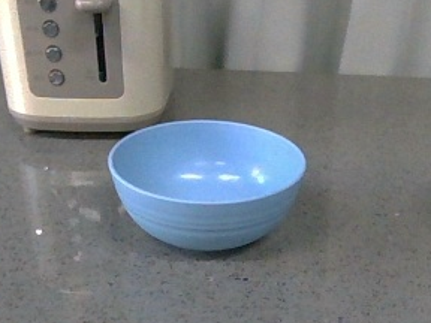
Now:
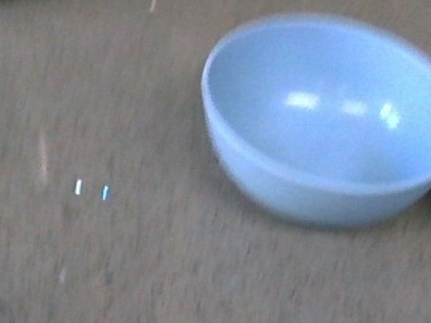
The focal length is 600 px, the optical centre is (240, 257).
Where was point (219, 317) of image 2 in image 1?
[327, 296]
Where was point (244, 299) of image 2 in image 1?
[343, 286]
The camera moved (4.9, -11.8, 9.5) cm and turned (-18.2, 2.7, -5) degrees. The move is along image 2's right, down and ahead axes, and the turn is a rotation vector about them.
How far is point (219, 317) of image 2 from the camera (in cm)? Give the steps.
Same point in image 1: (327, 296)
Lens distortion: small
Corrected for the turn = (327, 296) rotated by (18.2, -2.7, 5) degrees = (305, 109)
Disparity in y = 109 − 317 = -208 px
Pixels from centre = 109 − 257 = -148 px
Depth = (focal length × move down − pixels from centre × move ahead) / disparity = (600 × (-11.8) − (-148) × 9.5) / (-208) = (-7080 − (-1406)) / (-208) = -5674 / (-208) = 27.3 cm
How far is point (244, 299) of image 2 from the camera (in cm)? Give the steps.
Same point in image 1: (343, 286)
Lens distortion: small
Corrected for the turn = (343, 286) rotated by (18.2, -2.7, 5) degrees = (322, 100)
Disparity in y = 100 − 299 = -199 px
Pixels from centre = 100 − 257 = -157 px
Depth = (focal length × move down − pixels from centre × move ahead) / disparity = (600 × (-11.8) − (-157) × 9.5) / (-199) = (-7080 − (-1491.5)) / (-199) = -5588.5 / (-199) = 28.1 cm
